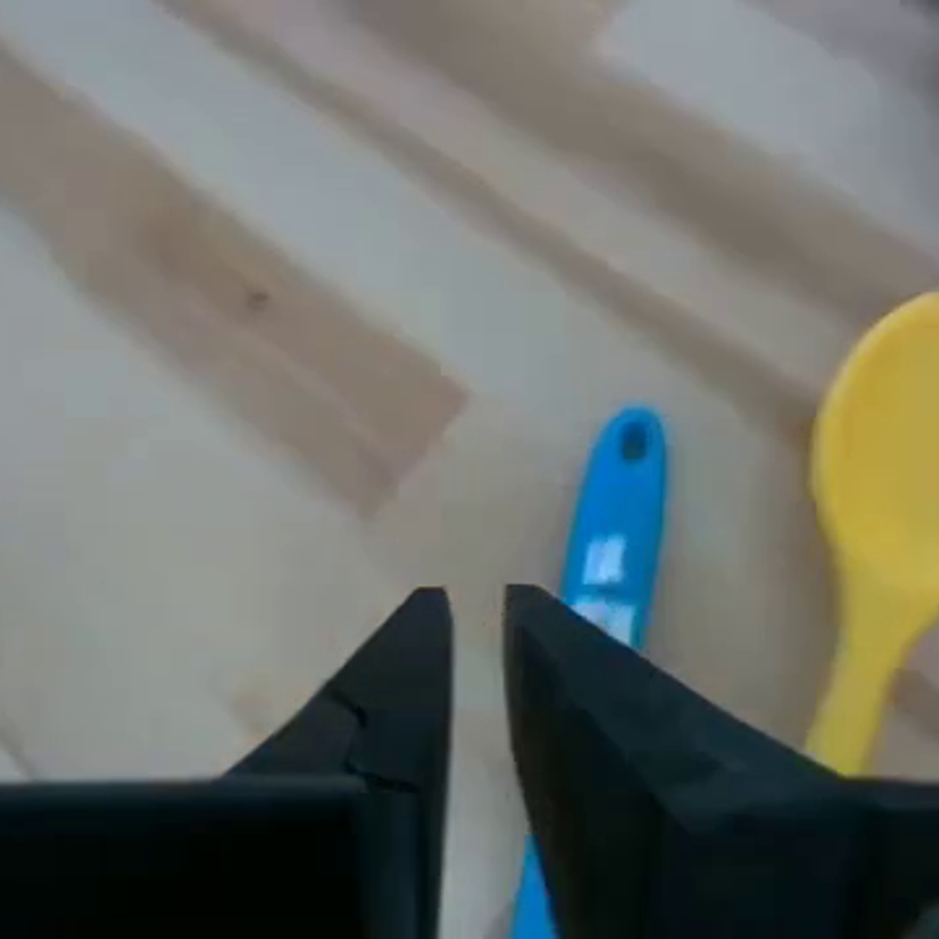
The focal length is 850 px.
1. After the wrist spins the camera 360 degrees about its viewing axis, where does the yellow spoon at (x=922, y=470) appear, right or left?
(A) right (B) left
(A)
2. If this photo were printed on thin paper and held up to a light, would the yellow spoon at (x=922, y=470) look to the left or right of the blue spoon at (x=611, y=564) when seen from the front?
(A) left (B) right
(B)
